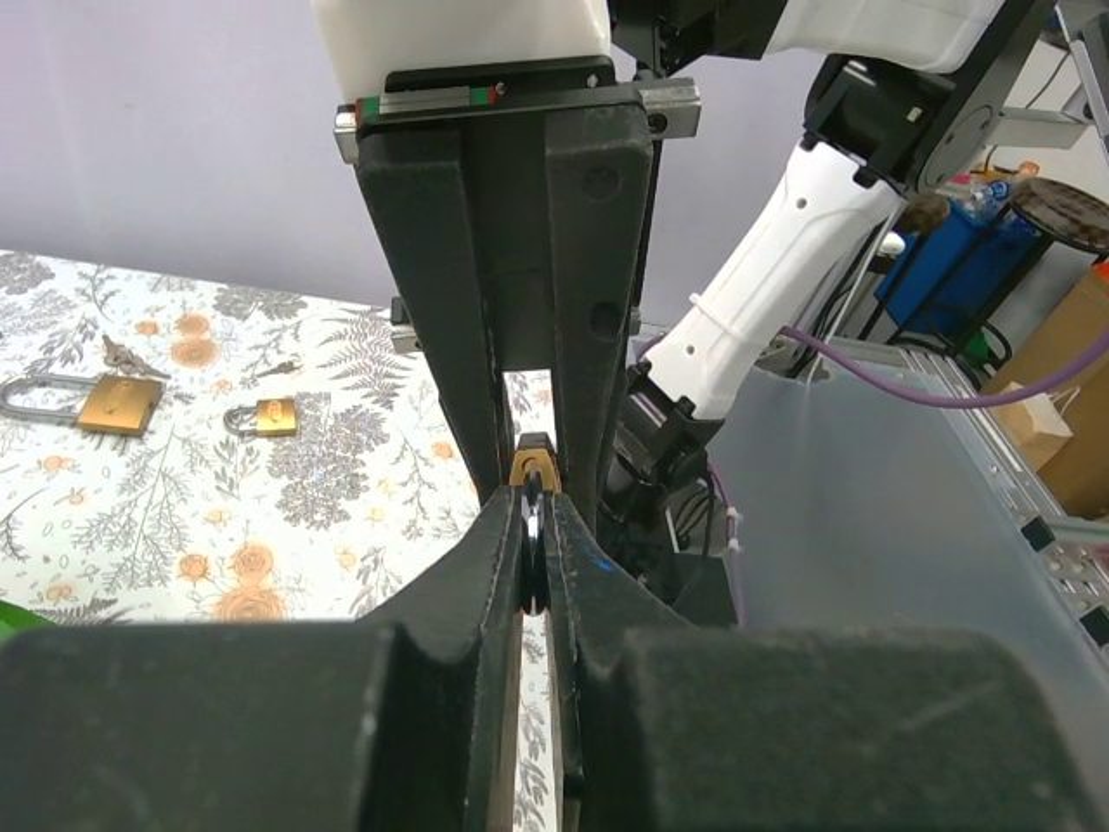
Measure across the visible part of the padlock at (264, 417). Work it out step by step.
True size ≈ 6.0 cm
Opposite edges: (224, 417), (295, 417)
Size in the image = 295 − 224 = 71 px
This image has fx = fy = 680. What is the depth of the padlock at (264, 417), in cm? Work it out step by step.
Depth = focal length × true size / size in the image = 680 × 6.0 / 71 = 57.5 cm
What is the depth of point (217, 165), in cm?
65.3
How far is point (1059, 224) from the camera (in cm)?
194.0
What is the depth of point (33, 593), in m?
0.440
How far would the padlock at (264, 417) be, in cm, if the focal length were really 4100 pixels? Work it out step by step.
Depth = focal length × true size / size in the image = 4100 × 6.0 / 71 = 346.5 cm
